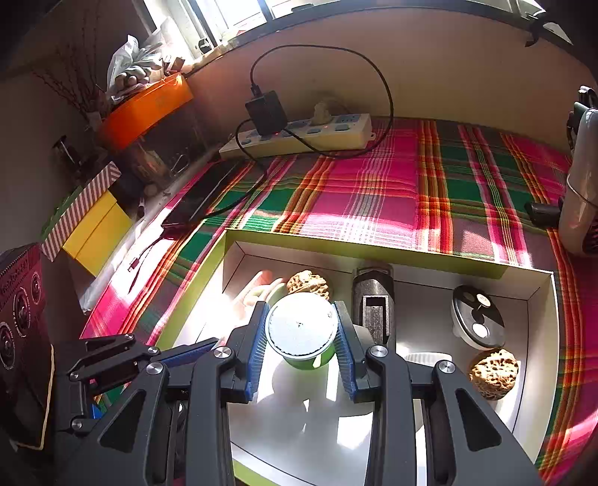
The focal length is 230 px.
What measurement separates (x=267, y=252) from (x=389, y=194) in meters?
0.127

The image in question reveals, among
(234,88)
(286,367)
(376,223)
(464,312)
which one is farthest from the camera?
(234,88)

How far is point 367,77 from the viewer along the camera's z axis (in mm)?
277

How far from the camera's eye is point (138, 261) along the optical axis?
0.852 feet

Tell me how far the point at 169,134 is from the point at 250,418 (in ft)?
1.723

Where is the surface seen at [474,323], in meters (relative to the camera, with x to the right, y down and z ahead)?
(0.092, 0.038, 0.089)

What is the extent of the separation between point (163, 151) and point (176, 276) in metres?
0.339

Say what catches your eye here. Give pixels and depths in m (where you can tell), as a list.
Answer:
- dark metal block (374, 303): 0.120 m
- power strip (342, 139): 0.268 m
- walnut (308, 284): 0.138 m
- plaid cloth (374, 194): 0.211 m
- small green tub (303, 337): 0.098 m
- shallow white cap (426, 359)

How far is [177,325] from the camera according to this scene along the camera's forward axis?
0.149 m

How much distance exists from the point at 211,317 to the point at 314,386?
10.1cm

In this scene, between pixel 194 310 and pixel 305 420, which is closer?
pixel 305 420

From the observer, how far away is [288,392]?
123mm

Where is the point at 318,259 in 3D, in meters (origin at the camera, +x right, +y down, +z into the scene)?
(0.015, 0.006, 0.163)

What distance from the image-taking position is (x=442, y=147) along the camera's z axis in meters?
0.230

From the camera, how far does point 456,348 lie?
10.3 centimetres

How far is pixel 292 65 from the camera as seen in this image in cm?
30.5

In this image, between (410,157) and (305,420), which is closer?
(305,420)

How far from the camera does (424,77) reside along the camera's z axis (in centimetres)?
23.4
